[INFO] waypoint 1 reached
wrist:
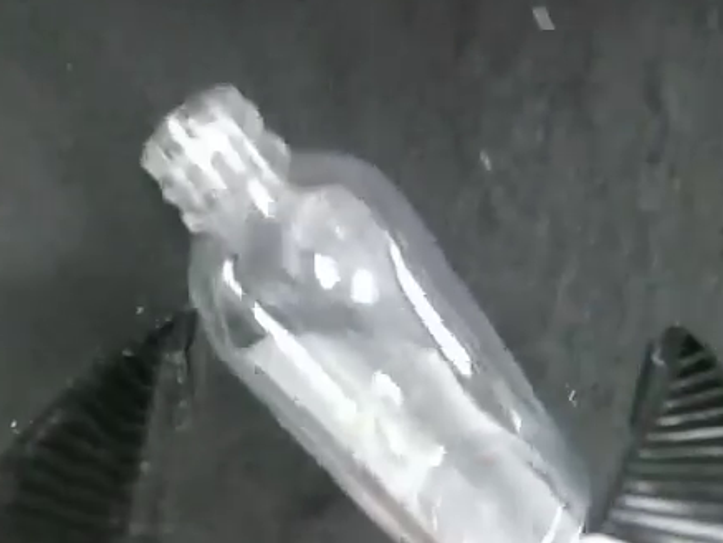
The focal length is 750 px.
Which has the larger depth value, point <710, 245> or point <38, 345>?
point <710, 245>
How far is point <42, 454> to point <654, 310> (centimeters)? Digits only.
15.3
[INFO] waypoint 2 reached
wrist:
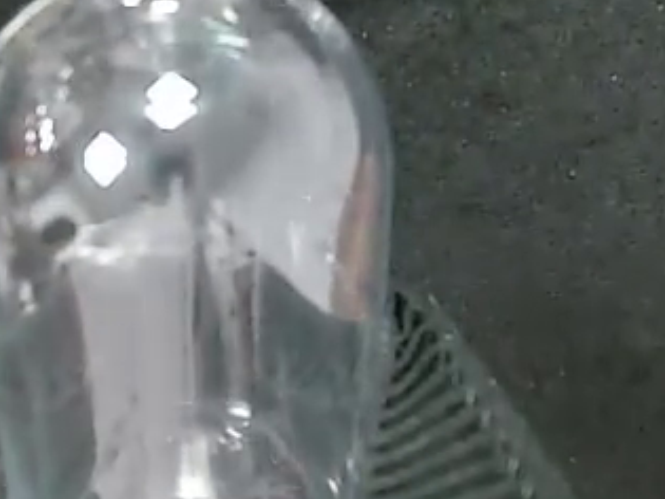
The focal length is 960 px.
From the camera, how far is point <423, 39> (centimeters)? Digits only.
19.6
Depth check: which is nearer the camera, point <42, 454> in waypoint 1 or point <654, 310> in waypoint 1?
point <42, 454> in waypoint 1
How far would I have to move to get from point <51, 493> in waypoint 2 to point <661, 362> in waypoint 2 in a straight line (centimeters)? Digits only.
13.3
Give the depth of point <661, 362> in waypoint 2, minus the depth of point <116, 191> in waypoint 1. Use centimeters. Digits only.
7.1
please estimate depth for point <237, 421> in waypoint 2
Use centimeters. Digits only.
12.8
